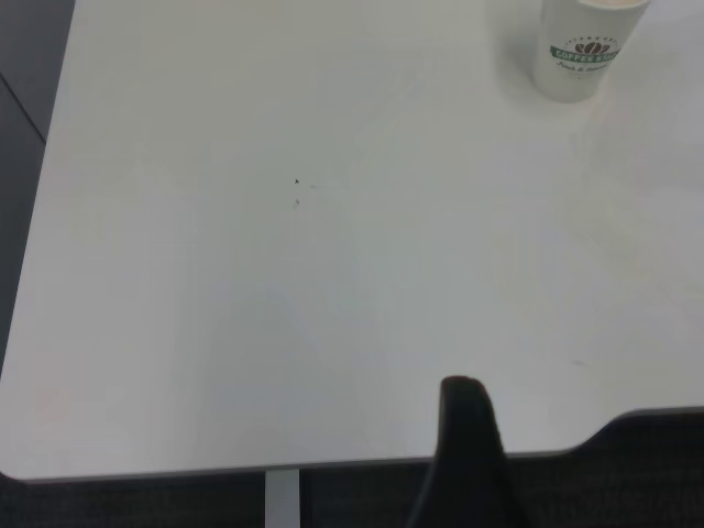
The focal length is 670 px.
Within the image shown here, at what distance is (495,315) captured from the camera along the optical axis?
0.507 meters

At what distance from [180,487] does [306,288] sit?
854 mm

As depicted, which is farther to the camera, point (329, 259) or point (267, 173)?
point (267, 173)

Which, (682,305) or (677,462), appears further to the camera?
(677,462)

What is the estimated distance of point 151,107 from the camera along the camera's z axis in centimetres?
60.3

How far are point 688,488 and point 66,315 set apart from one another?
1133mm

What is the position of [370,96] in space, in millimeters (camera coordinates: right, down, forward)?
(9, -157, 603)

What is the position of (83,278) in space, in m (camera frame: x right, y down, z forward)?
(-0.215, 0.005, 0.529)

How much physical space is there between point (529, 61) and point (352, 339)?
31.2 centimetres

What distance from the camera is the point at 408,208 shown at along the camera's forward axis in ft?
1.806

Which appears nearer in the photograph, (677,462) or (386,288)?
(386,288)

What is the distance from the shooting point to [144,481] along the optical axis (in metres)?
1.227

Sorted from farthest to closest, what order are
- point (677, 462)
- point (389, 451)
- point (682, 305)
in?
point (677, 462) > point (682, 305) > point (389, 451)

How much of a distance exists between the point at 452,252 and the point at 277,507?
773 millimetres

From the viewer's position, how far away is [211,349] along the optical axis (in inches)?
19.73

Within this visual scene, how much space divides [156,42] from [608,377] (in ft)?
1.617

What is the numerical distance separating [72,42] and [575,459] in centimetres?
105.3

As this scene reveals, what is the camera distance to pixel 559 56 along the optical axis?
1.793 ft

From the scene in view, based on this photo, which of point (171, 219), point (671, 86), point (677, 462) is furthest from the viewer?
point (677, 462)

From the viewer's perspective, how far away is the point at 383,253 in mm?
532

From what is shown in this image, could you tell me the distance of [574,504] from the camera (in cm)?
121.2

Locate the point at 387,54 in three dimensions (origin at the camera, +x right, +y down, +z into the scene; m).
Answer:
(0.026, -0.201, 0.624)

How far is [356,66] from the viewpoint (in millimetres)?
618
